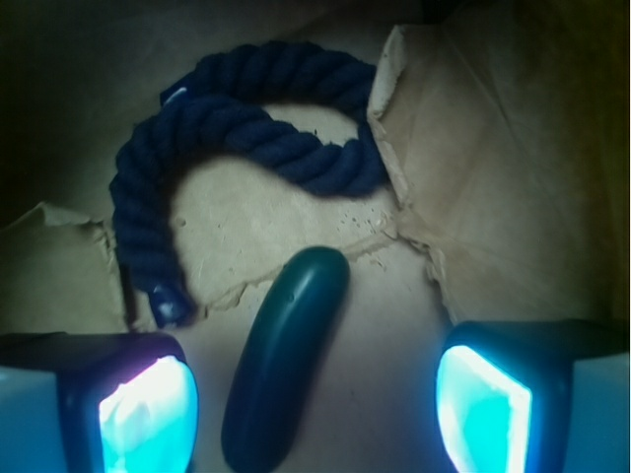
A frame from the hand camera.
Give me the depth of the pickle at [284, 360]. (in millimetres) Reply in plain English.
The pickle at [284, 360] has a depth from the camera of 94 millimetres.
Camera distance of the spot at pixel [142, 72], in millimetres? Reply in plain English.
Relative to the camera, the spot at pixel [142, 72] sits at a depth of 111 millimetres.
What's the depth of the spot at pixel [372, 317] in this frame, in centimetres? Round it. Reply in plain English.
In this image, the depth of the spot at pixel [372, 317] is roughly 11 centimetres.
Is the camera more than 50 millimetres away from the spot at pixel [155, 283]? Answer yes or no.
Yes.
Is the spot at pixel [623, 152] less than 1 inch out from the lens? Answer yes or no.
No.
